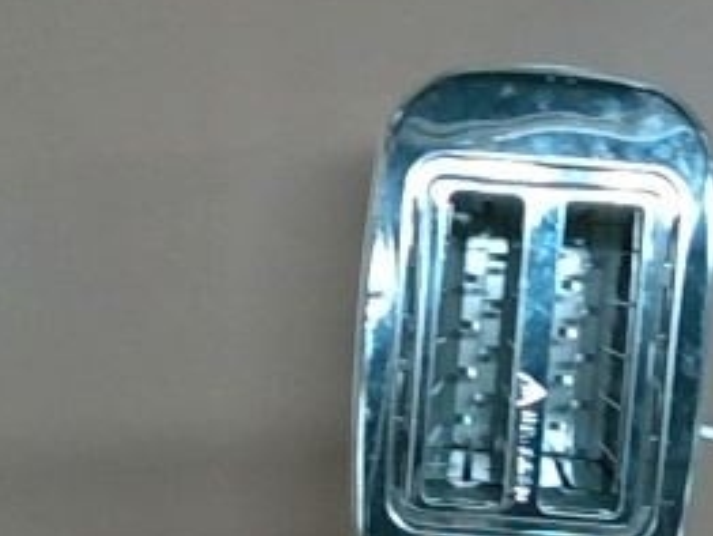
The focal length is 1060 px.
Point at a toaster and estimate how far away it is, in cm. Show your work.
Position in the image: (537, 355)
Edge pixels: (355, 337), (702, 366)
Span in pixels = √((702 - 355)² + (366 - 337)²) = 348 px
Real span ≈ 15.4 cm
Depth = focal length · real span / span in pixels = 1060 · 15.4 / 348 = 46.9 cm
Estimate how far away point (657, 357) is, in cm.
47.2
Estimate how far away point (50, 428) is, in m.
0.650
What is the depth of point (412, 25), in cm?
62.8
